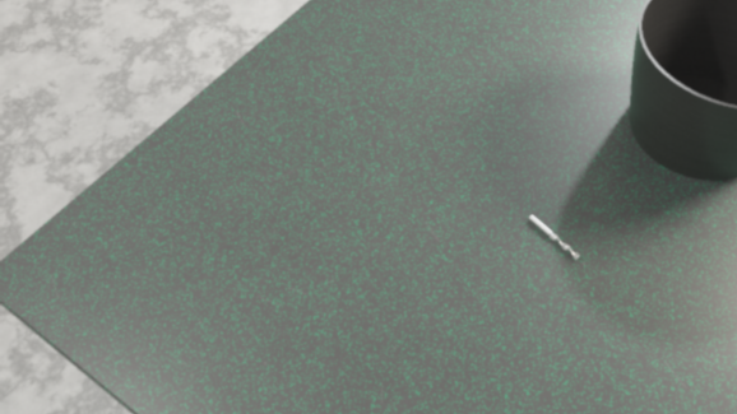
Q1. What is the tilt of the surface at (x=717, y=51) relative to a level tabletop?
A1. 80°.

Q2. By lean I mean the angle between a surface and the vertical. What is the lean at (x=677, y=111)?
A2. 7°.

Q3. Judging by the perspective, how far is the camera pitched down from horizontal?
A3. 55°.

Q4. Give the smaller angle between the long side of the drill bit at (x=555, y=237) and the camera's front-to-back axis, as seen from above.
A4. 35°.

